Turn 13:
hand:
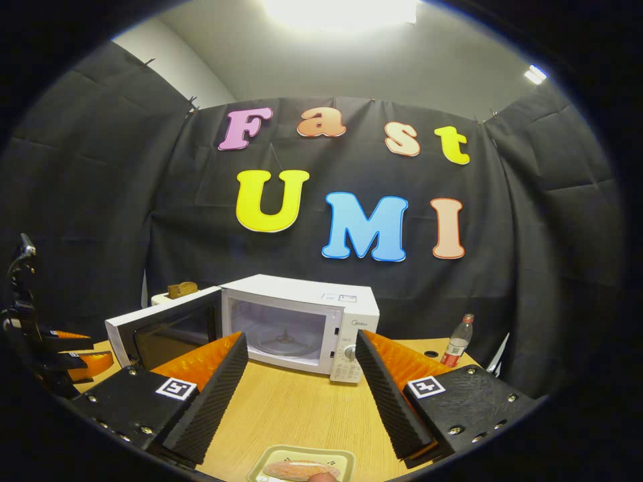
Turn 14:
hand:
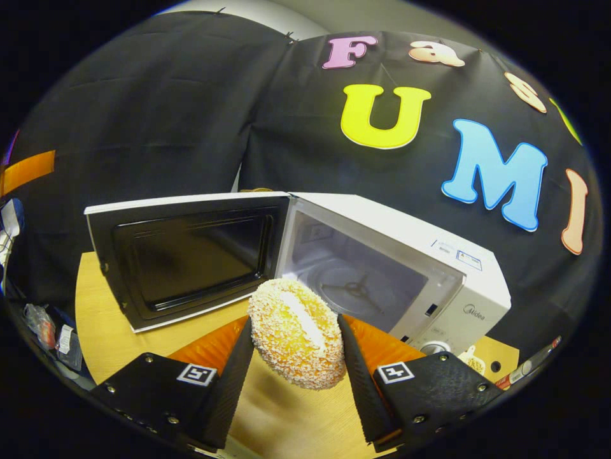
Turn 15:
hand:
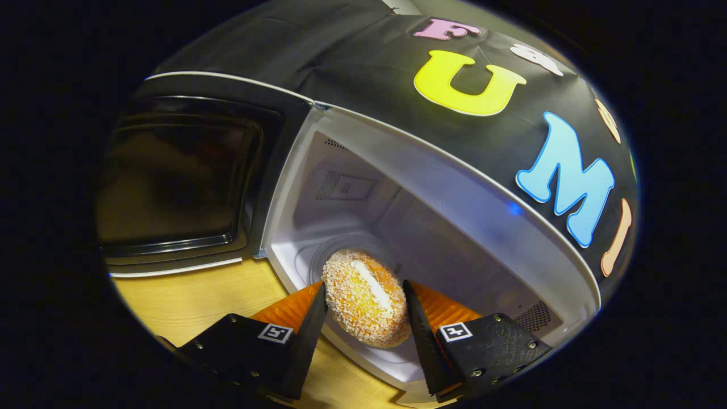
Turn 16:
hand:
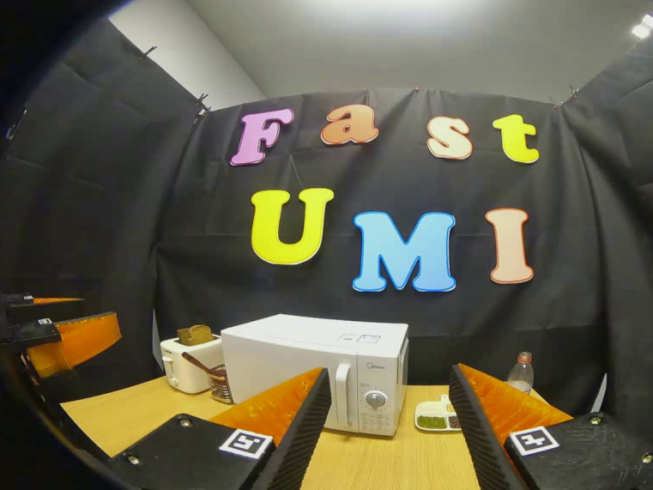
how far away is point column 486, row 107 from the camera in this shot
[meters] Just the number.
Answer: 0.91
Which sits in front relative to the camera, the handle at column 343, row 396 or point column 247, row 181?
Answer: handle at column 343, row 396
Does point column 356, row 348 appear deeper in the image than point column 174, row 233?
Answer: no
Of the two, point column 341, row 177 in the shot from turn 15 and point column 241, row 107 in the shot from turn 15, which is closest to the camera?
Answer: point column 241, row 107 in the shot from turn 15
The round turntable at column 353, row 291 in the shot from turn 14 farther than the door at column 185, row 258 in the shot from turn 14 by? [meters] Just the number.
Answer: 0.15
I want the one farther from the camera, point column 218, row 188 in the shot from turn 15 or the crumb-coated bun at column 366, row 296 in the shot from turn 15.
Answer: point column 218, row 188 in the shot from turn 15
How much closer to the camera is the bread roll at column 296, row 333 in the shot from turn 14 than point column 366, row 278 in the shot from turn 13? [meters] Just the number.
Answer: 0.72
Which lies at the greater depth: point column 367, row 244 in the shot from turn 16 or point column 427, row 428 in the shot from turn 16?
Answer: point column 367, row 244 in the shot from turn 16
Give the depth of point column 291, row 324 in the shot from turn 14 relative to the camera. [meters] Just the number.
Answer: 0.11
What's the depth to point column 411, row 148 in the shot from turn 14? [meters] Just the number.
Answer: 0.53
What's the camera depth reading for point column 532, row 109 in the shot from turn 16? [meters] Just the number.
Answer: 0.83
